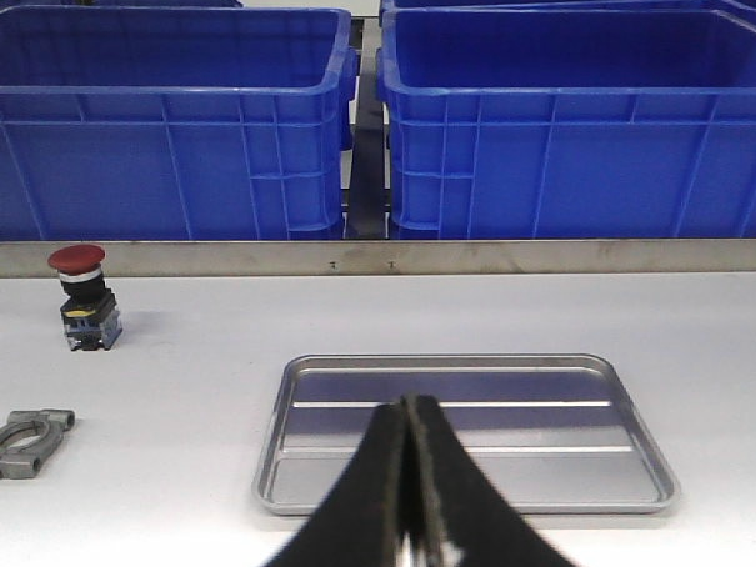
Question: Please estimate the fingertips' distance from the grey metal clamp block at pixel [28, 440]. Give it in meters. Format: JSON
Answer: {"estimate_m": 0.361}

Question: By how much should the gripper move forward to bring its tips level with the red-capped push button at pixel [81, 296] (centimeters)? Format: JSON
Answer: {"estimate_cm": 33.0}

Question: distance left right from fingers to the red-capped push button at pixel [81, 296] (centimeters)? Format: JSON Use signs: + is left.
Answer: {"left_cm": 24.1}

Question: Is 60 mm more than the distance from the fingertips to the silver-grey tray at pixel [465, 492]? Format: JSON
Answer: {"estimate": true}

